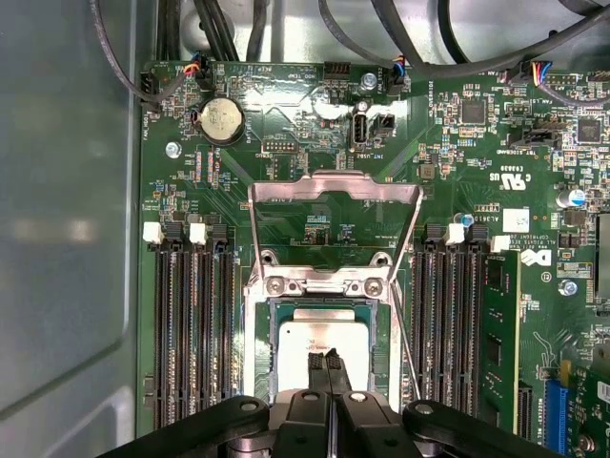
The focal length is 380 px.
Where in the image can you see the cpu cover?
[334, 187]

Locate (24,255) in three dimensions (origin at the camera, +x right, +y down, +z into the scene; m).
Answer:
(-0.082, 0.006, 0.110)

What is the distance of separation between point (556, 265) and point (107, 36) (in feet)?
0.74

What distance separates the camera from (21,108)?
0.11 metres

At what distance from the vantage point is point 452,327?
0.18 metres

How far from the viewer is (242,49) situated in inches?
7.83

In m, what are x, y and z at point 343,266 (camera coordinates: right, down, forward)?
(0.019, 0.014, 0.180)

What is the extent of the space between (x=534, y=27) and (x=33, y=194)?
0.24 metres

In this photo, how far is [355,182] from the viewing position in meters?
0.13

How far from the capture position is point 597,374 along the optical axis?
0.16 metres

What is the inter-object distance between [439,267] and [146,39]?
0.18 meters

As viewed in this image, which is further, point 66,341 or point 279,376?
point 279,376

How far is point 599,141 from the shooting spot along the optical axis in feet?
0.60

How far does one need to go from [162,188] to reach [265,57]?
87 millimetres

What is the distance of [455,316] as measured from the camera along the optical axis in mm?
181

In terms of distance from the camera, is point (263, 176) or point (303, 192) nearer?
point (303, 192)

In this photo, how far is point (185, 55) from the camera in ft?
0.65

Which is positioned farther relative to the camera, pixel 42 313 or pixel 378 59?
pixel 378 59
